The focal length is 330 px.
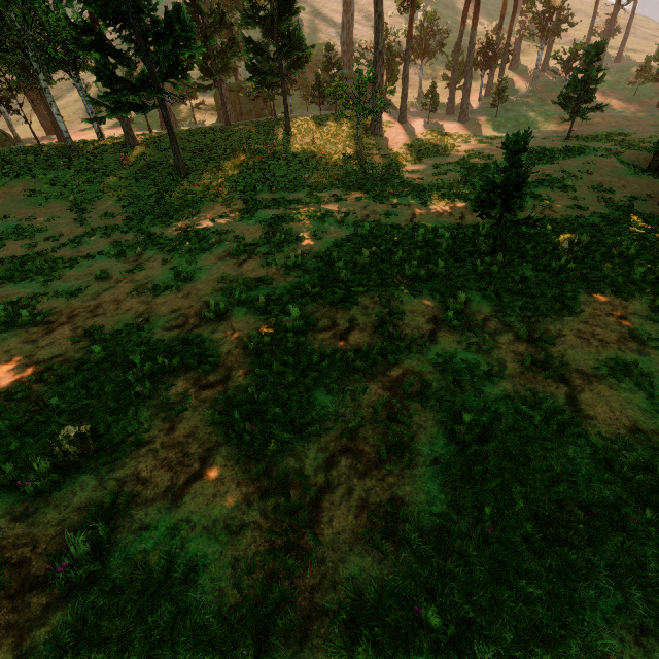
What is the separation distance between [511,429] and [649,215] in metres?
14.0

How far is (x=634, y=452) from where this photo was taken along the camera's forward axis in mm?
4906

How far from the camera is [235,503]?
494cm

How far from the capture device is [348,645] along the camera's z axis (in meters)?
3.45

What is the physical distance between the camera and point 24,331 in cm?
955

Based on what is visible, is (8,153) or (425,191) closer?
(425,191)

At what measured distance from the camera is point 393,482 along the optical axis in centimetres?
500

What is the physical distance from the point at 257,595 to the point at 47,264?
1570cm

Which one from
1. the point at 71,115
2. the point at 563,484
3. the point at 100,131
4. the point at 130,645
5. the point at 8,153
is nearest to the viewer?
the point at 130,645

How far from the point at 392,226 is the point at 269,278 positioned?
245 inches

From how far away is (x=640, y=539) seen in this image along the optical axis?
391cm

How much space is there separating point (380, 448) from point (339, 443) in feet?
2.34

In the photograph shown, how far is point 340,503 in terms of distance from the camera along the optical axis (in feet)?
15.8

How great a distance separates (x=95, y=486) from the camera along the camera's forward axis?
5348 mm

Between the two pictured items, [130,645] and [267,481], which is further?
[267,481]

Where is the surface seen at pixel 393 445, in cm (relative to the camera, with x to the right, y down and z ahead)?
(106, 191, 544)

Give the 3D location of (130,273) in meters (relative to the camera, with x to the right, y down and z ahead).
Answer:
(-7.40, -2.08, 12.24)

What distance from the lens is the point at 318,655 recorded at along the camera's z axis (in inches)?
136

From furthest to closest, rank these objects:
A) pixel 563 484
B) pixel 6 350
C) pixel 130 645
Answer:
pixel 6 350, pixel 563 484, pixel 130 645

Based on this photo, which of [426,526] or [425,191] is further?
[425,191]

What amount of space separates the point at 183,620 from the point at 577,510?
5023 mm

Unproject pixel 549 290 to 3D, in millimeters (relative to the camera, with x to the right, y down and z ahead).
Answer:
(5880, -1033, 8812)

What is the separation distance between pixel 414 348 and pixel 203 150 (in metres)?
25.1
